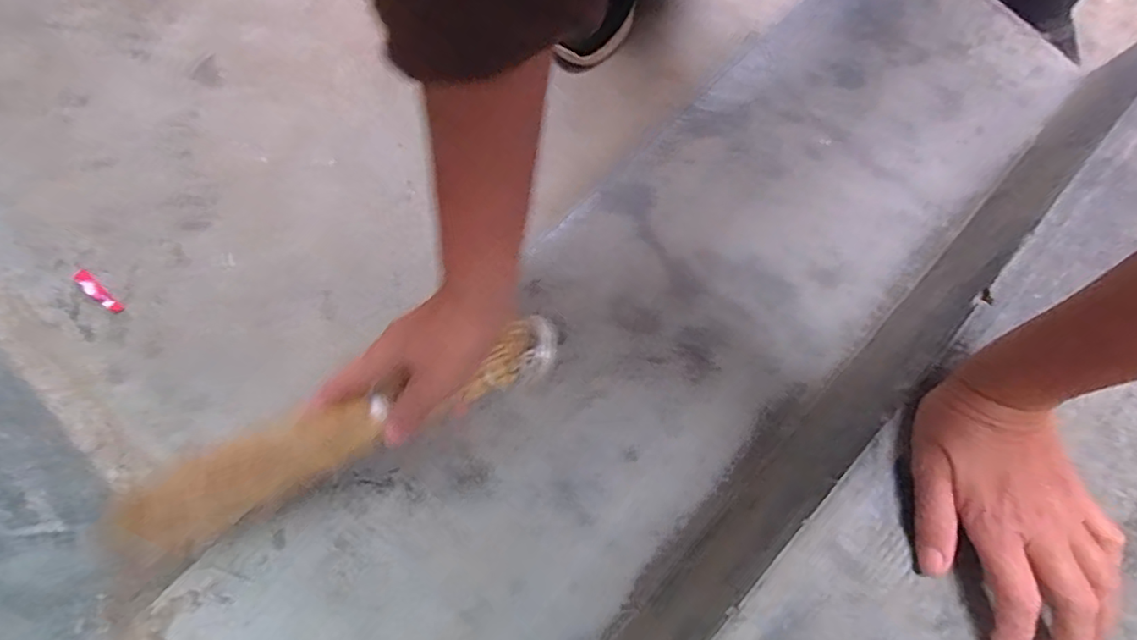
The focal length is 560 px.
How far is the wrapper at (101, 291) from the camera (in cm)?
60.9
